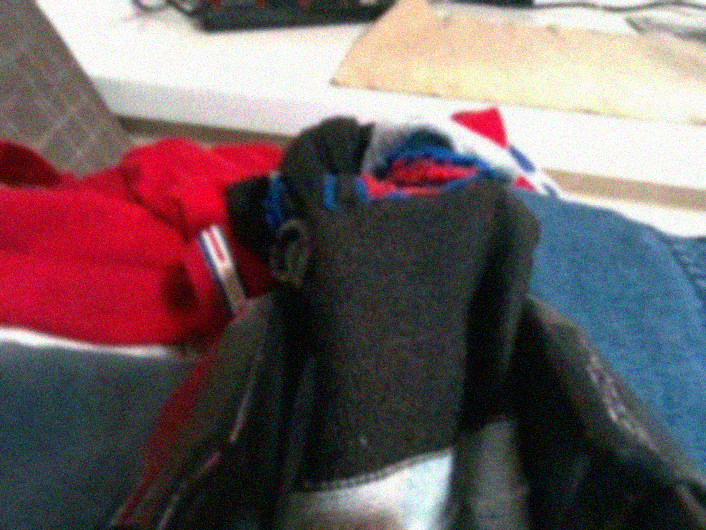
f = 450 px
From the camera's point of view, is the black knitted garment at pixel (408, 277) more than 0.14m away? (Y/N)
N
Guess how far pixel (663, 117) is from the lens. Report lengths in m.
Pixel (663, 117) sits 0.369m from the camera.
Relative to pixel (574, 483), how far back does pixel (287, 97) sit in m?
The additional distance from the camera to pixel (287, 97), beyond pixel (574, 483), is 0.334m.
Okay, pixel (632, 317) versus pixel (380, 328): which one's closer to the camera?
Of the two, pixel (632, 317) and pixel (380, 328), the one nearest the camera is pixel (380, 328).
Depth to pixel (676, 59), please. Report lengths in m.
The camera's distance to pixel (676, 59) comes out to 0.498m.
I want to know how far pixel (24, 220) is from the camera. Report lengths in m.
The camera depth at pixel (24, 220) is 0.198m.
